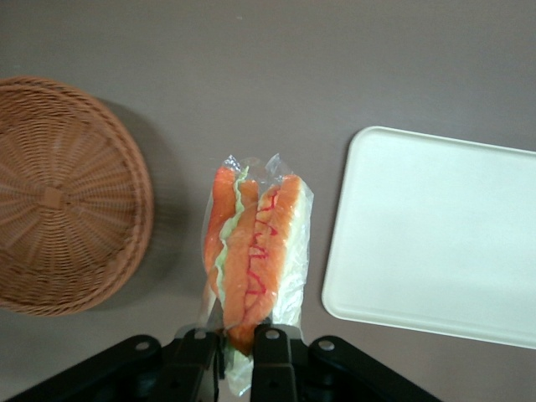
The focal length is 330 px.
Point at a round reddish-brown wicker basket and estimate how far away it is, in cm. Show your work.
Pixel: (64, 193)
Endpoints: (77, 89), (77, 311)
Size in the image = 311 - 89 = 222 px
Physical size: about 27.4 cm
Distance = focal length * physical size / size in the image = 330 * 27.4 / 222 = 40.7 cm
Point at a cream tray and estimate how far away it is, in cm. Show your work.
Pixel: (444, 230)
Endpoints: (426, 331), (456, 140)
Size in the image = sqrt((456 - 426)^2 + (331 - 140)^2) = 193 px
Physical size: about 26.9 cm
Distance = focal length * physical size / size in the image = 330 * 26.9 / 193 = 46.0 cm
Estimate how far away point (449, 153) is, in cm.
43.0
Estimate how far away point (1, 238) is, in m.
0.442
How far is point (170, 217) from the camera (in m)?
0.448
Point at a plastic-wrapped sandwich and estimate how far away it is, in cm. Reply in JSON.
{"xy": [252, 255], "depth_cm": 13.2}
